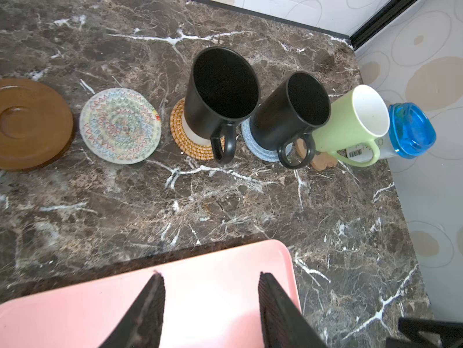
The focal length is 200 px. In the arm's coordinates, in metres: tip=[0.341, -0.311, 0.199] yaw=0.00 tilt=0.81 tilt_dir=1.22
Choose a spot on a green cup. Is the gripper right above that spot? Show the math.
Green cup: pixel (348, 127)
Where the gripper would land: (161, 254)
Gap right in the image ≈ 0.263 m
Gap up in the image ≈ 0.174 m
Image right, in the arm's axes = (cos(yaw), sin(yaw)) = (cos(0.00), sin(0.00)) = (1.000, 0.000)
Image up, in the arm's axes = (-sin(yaw), cos(yaw)) = (0.000, 1.000)
Move = gap right × image right + gap up × image up = 0.263 × (1.000, 0.000) + 0.174 × (0.000, 1.000) = (0.263, 0.174) m
Goal = tip + move = (0.341, -0.311) + (0.263, 0.174) = (0.604, -0.137) m
Length of the move = √(0.263² + 0.174²) = 0.315 m
Lined up (within 0.02 m)? 0.315 ≥ 0.02, so no
